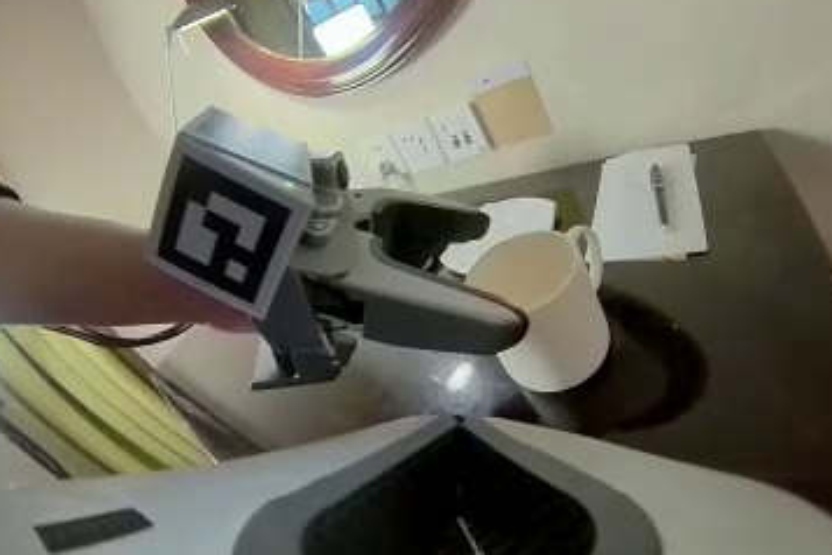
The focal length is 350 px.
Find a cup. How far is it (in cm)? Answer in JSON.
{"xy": [558, 313], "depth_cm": 19.9}
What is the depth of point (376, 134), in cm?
66.5
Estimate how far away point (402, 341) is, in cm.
16.6
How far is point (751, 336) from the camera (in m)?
0.198
